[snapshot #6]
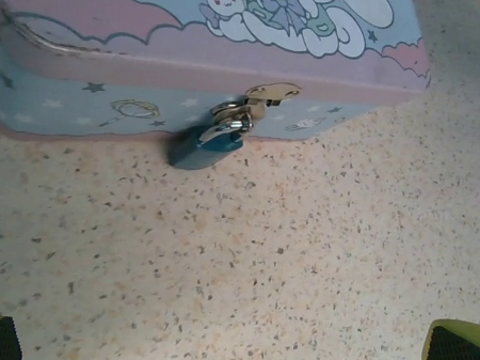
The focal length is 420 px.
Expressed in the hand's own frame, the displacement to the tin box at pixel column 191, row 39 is 0.01 metres left, 0.06 metres up and 0.06 metres forward.
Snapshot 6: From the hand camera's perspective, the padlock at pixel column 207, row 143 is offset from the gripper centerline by 0.01 metres up.
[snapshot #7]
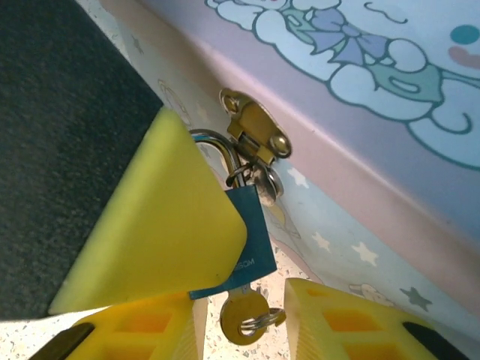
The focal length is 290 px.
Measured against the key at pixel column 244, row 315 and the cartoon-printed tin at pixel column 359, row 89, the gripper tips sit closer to the key.
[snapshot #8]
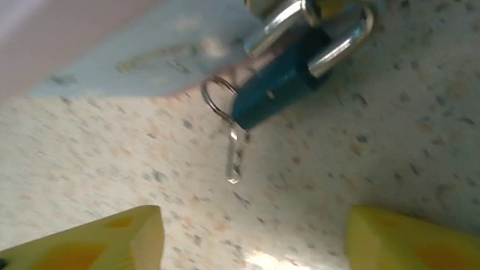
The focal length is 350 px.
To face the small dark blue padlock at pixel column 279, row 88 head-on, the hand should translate 0.01 metres right and 0.04 metres up.
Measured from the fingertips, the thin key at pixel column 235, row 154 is 0.03 metres away.
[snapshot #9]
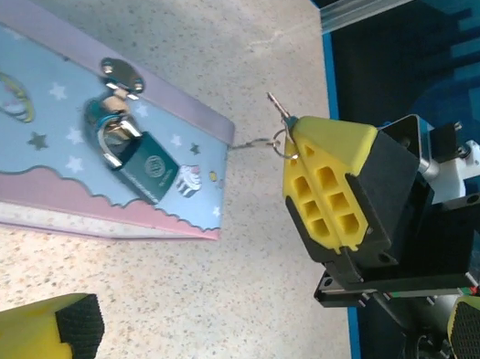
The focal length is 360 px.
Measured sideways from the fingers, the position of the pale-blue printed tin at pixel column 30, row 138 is 0.09 metres left.
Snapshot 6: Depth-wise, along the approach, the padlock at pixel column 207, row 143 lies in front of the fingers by 0.09 metres.
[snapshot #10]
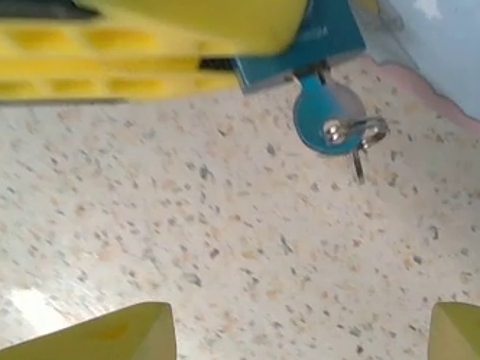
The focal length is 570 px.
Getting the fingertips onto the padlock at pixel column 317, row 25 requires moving 0.00 metres right, 0.04 metres up and 0.03 metres forward.
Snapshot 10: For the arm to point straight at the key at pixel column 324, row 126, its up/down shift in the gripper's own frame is 0.02 metres up.
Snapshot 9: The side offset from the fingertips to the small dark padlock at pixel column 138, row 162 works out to 0.06 metres left.
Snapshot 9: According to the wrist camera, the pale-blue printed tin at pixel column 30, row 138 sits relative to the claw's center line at 0.03 metres up.
